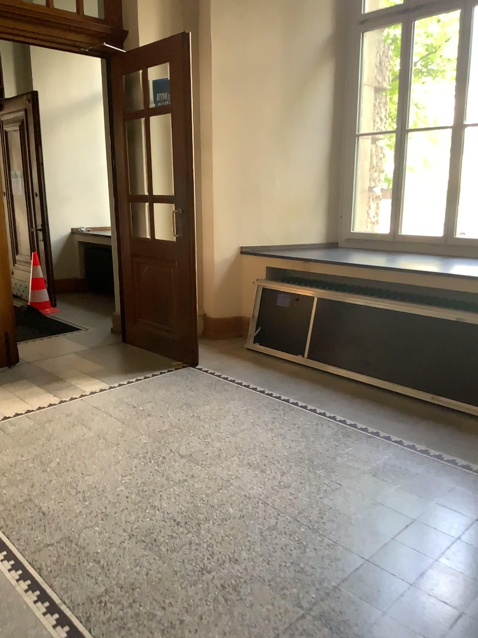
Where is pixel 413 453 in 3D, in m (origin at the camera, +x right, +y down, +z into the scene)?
(1.00, 0.81, 3.03)

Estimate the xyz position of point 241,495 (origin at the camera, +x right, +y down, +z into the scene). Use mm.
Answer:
(17, 909, 2615)

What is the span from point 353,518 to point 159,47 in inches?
146

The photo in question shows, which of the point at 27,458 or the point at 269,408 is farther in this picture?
the point at 269,408

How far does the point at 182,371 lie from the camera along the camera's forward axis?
14.5 feet

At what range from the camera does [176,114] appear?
13.9 ft

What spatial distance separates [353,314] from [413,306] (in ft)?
1.64

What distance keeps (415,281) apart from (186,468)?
230 centimetres

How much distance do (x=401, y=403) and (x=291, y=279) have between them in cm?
162

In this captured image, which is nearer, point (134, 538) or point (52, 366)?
point (134, 538)

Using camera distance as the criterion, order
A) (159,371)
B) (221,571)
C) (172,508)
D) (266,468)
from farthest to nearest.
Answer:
(159,371)
(266,468)
(172,508)
(221,571)

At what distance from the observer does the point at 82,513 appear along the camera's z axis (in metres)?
2.46

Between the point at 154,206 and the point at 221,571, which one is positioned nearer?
the point at 221,571

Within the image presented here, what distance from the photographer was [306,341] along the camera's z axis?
4648 millimetres

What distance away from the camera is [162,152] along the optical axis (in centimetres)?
453

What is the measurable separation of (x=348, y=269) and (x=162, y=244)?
164cm

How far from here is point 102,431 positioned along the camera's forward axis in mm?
3314

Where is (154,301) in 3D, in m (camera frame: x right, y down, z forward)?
(-0.76, -0.09, 4.80)

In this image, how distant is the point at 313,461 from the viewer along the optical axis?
117 inches

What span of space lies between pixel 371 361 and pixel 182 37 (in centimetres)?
293

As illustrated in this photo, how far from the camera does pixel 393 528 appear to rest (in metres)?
2.36

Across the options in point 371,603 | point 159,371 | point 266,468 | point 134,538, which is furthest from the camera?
point 159,371

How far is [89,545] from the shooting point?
223cm
